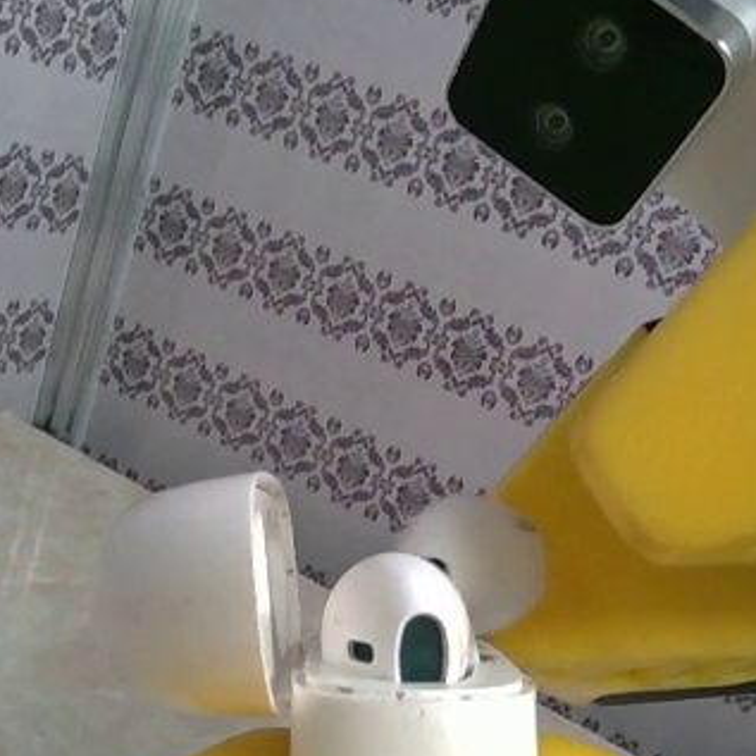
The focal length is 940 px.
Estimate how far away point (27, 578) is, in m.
0.616
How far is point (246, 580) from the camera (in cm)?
7.0
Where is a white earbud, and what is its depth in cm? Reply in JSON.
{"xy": [394, 618], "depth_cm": 7.4}
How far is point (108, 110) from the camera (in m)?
0.814
